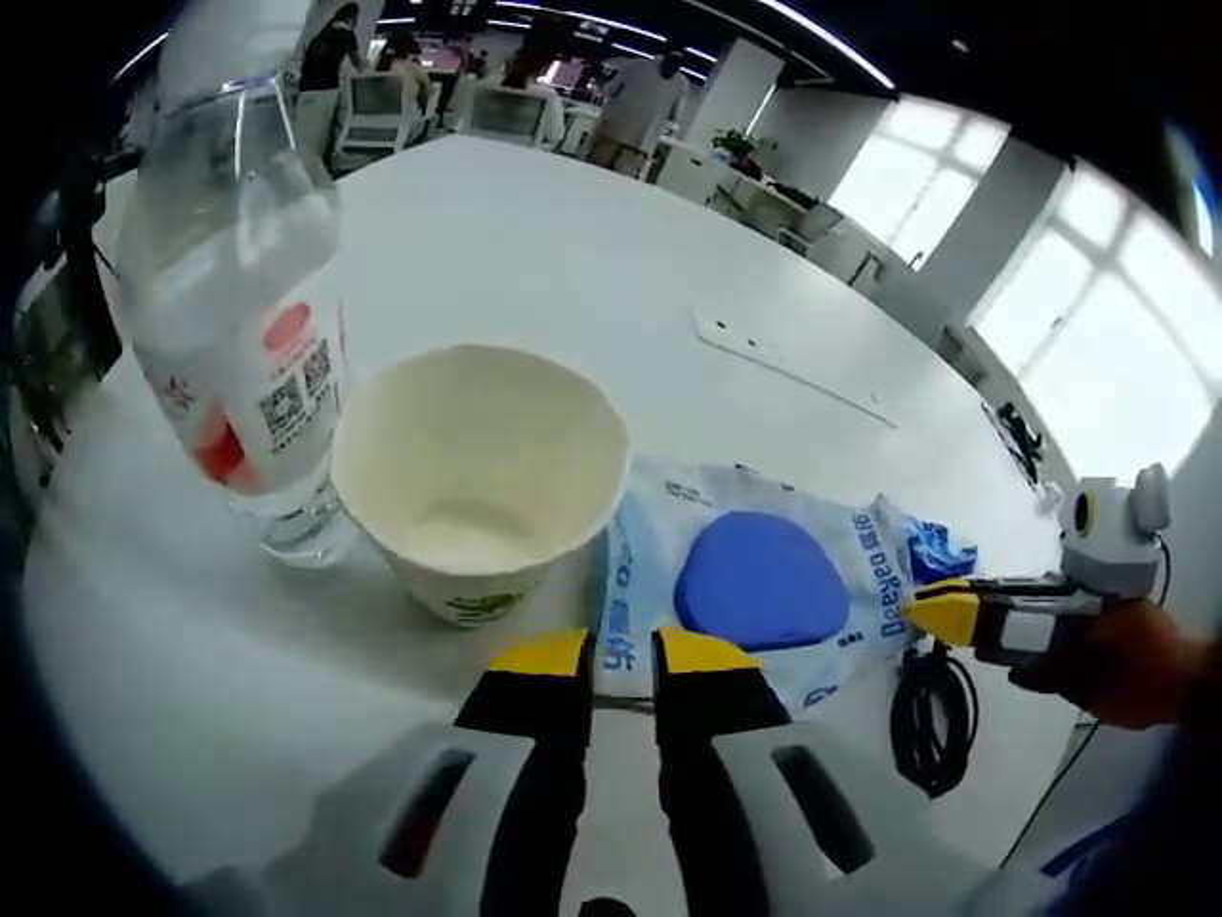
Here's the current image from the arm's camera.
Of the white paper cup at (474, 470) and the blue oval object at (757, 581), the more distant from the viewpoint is the blue oval object.
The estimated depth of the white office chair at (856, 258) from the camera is 106 inches.
